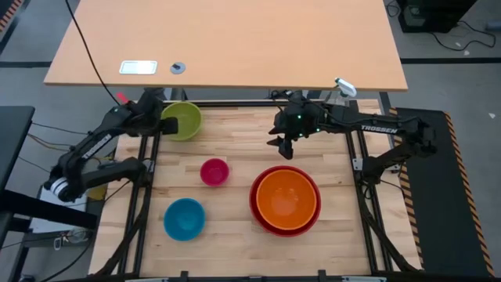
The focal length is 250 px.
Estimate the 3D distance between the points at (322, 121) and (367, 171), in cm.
34.8
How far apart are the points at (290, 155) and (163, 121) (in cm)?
47.1
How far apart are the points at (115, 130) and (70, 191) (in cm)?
19.9
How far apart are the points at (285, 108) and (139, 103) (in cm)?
46.6
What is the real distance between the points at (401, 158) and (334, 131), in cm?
27.2
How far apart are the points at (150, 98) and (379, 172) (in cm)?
81.8
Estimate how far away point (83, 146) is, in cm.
67.6
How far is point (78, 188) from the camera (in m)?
0.690
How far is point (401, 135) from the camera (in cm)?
66.6
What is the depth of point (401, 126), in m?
0.648
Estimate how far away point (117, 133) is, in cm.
73.0
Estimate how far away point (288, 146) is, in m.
0.766
